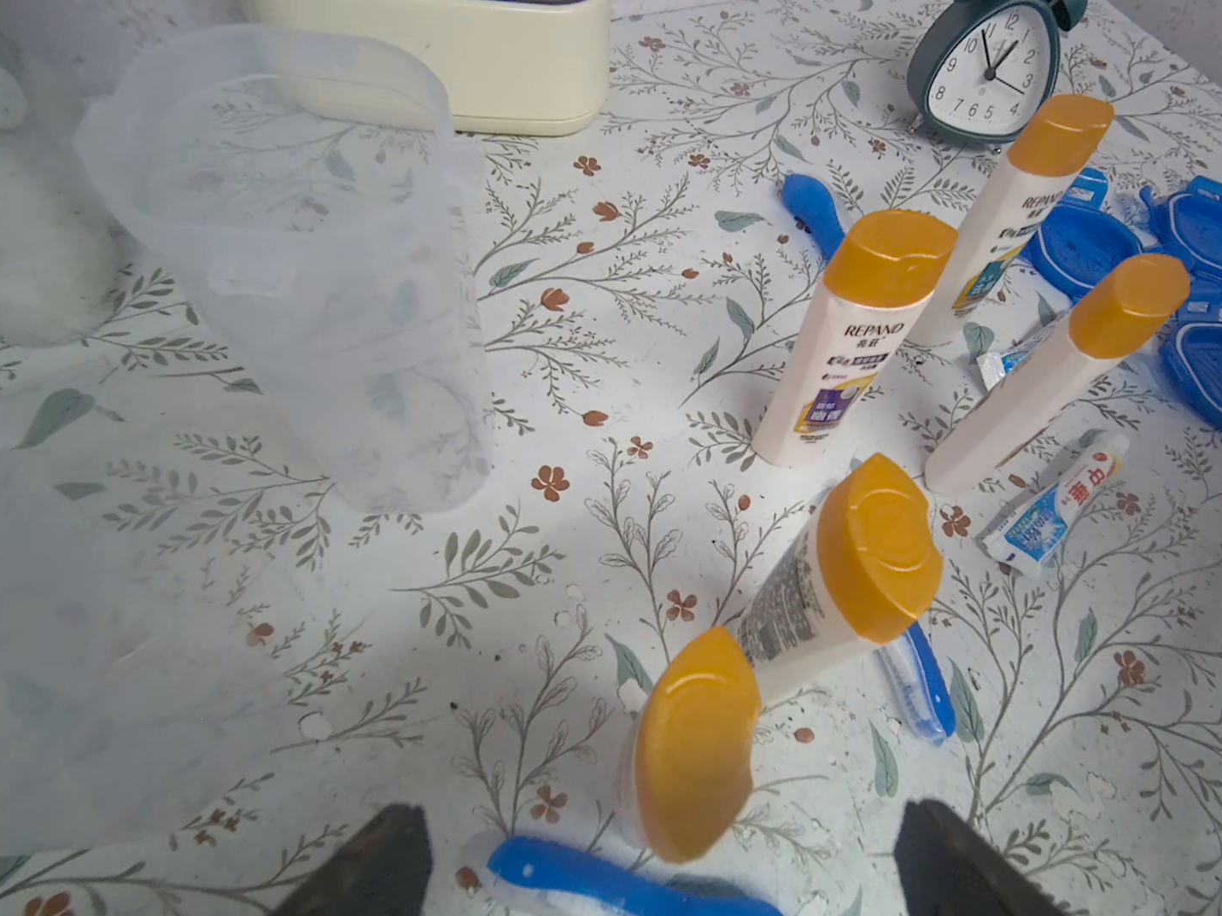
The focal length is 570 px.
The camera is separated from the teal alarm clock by 15 inches.
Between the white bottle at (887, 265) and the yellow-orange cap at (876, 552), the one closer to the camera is the yellow-orange cap.
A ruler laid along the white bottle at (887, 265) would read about 4 inches.
